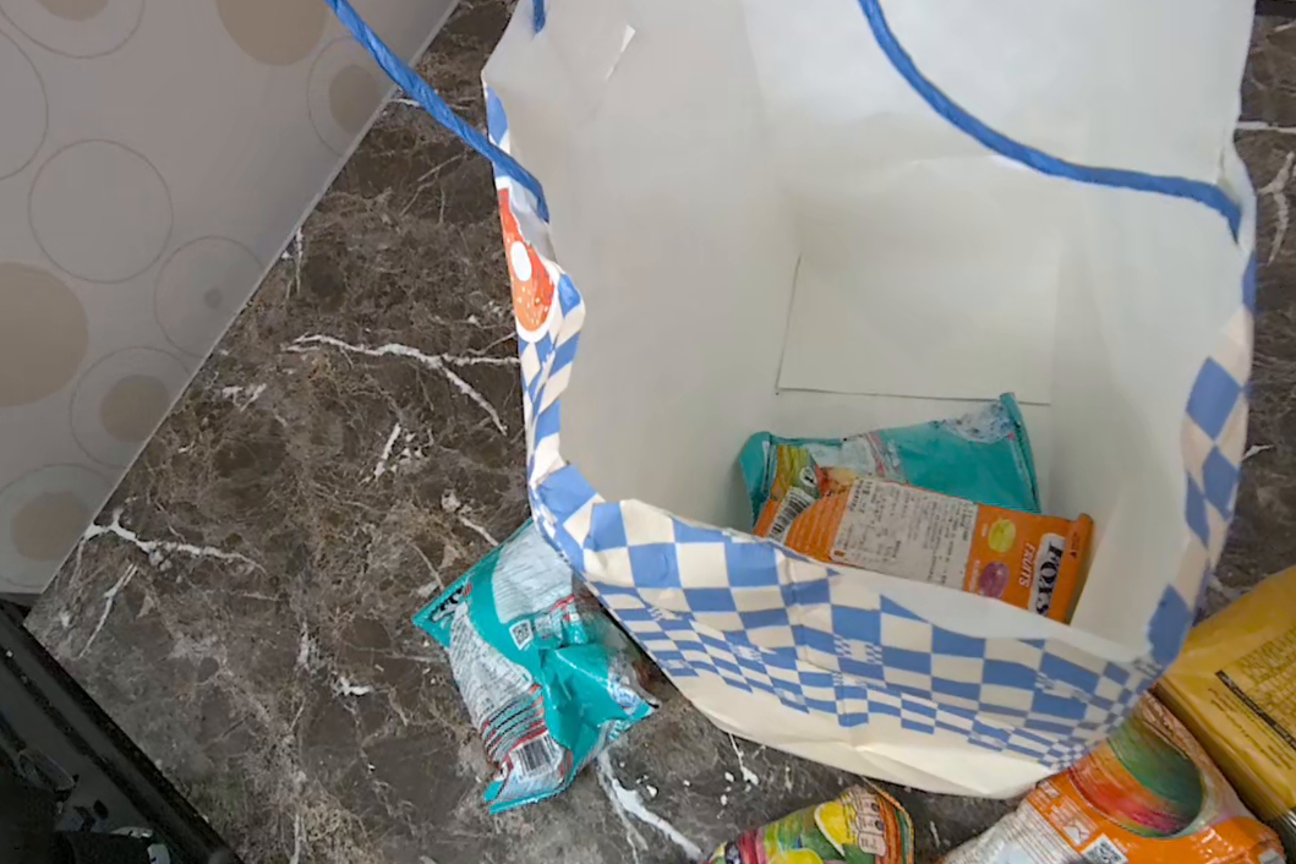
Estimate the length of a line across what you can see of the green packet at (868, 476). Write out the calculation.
Real size: about 14.3 cm
Edge pixels: (749, 495), (1032, 452)
Size in the image = sqrt((1032 - 749)^2 + (495 - 452)^2) = 286 px
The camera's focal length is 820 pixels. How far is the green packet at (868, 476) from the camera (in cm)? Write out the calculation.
Distance from the camera = focal length * real size / size in the image = 820 * 14.3 / 286 = 41.0 cm
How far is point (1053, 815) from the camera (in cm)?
33.1
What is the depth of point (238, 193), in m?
0.729
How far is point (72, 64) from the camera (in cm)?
59.9
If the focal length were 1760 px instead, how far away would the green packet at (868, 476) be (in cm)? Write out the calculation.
Distance from the camera = focal length * real size / size in the image = 1760 * 14.3 / 286 = 88.0 cm
